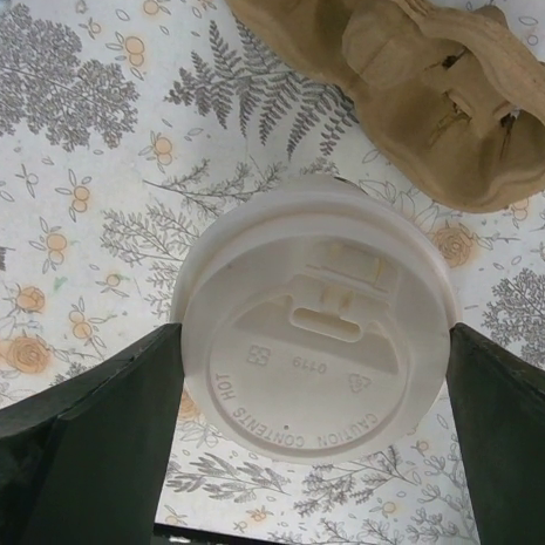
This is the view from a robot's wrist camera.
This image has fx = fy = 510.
For a two-finger grasp, how wide is the lid at pixel column 321, row 307? Give it in millimetres.
~82 millimeters
Looking at this photo, is the brown pulp tray at pixel column 467, row 106 or the lid at pixel column 321, row 307 farther from where the picture was taken?
the brown pulp tray
